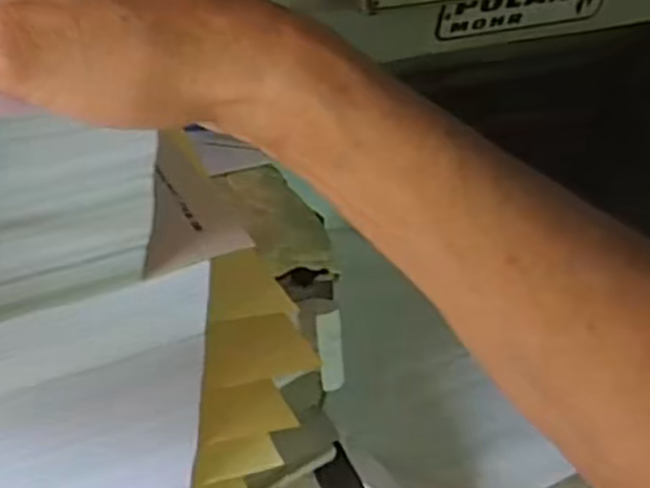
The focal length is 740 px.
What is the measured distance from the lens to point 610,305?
0.250 metres

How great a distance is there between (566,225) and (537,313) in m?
0.028

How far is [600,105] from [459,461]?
0.830 m

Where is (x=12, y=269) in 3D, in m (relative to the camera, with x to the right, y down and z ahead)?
(-0.116, 0.010, 0.260)

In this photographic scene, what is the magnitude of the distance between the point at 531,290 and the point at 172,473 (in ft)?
0.892

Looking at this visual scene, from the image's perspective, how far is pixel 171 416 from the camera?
1.284ft

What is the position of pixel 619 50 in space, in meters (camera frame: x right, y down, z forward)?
(0.489, -0.344, 1.424)

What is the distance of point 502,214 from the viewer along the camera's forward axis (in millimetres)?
239

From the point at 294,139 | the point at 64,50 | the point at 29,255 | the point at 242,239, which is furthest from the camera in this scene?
the point at 242,239

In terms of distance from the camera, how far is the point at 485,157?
0.764 feet

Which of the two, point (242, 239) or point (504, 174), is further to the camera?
point (242, 239)

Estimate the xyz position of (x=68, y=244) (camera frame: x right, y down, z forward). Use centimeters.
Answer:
(-9.8, 0.0, 26.8)

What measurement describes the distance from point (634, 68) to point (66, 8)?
1419 mm

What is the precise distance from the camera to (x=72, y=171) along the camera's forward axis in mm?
239

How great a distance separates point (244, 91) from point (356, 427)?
2.622 ft

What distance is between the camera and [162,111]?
207 mm

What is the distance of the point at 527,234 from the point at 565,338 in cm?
3.5

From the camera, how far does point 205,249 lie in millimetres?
324

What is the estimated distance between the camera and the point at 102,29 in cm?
19.2

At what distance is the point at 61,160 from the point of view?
0.232 m

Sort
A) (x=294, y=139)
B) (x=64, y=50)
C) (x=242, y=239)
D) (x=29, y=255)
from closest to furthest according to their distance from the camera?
1. (x=64, y=50)
2. (x=294, y=139)
3. (x=29, y=255)
4. (x=242, y=239)

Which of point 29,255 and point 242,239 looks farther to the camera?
point 242,239
